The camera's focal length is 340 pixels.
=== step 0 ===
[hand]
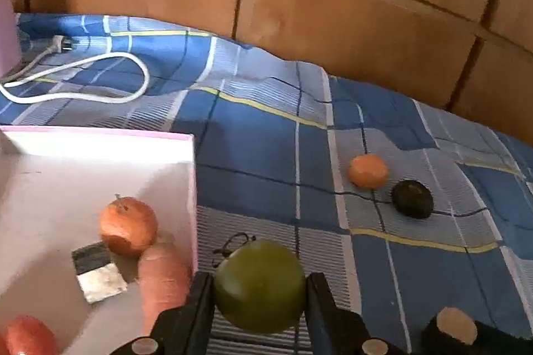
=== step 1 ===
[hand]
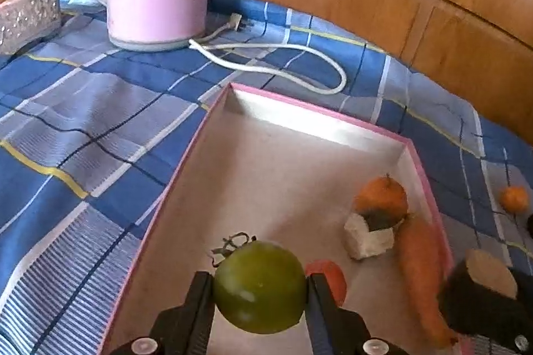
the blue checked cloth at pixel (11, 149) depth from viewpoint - 233 mm
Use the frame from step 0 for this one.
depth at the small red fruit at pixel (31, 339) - 130 mm
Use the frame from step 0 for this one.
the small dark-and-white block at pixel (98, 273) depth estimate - 166 mm
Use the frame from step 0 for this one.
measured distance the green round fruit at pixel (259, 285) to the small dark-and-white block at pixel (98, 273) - 106 mm
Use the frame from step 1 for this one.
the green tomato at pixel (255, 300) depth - 104 mm
